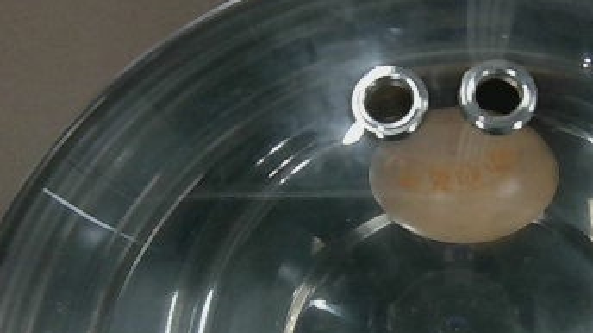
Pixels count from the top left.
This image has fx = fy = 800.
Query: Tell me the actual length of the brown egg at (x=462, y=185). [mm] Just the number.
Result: 58
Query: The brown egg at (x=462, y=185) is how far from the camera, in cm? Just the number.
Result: 24.6
